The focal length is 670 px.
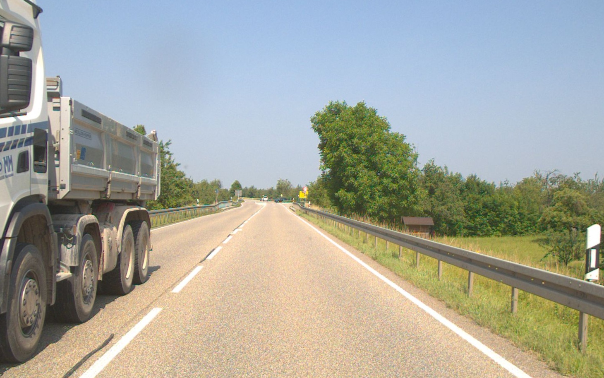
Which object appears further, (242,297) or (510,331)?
(242,297)

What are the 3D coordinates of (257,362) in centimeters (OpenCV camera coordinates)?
(-41, 155, 623)

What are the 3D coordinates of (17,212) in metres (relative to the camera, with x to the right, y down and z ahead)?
(-2.58, 0.20, 6.01)

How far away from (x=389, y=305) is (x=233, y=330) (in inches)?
117

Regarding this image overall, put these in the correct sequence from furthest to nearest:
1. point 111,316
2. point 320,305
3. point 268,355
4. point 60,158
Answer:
point 320,305 → point 111,316 → point 60,158 → point 268,355

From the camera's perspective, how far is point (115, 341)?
6.96 metres

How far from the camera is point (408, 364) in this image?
6.28 m

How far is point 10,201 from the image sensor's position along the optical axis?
234 inches

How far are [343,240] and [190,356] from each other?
58.8ft

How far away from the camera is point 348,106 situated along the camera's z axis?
5824 cm

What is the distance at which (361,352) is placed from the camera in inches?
262

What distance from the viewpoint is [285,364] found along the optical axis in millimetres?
6372

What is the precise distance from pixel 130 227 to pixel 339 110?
156 ft

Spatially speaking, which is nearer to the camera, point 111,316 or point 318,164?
point 111,316

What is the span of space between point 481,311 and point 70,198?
535 cm

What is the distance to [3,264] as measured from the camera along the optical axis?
5870 mm

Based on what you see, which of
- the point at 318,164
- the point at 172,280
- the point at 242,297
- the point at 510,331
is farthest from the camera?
the point at 318,164

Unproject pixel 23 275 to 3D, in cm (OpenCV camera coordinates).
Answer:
(-252, 74, 597)

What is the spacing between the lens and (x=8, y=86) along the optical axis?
698 cm

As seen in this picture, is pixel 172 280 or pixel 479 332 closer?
pixel 479 332

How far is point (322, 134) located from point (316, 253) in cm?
3637

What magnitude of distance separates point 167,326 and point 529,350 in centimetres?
402

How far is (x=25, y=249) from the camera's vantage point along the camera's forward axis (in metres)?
6.11
